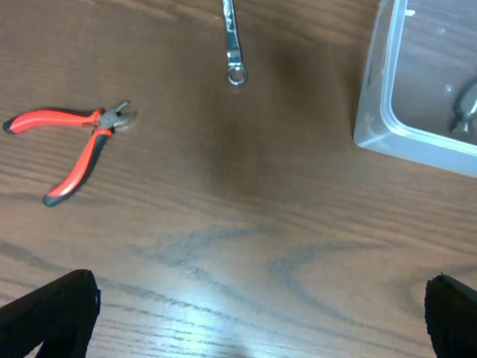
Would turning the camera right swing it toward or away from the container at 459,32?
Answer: toward
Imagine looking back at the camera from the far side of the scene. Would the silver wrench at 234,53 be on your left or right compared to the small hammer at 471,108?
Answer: right
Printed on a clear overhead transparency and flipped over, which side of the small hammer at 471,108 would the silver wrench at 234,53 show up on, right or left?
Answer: right
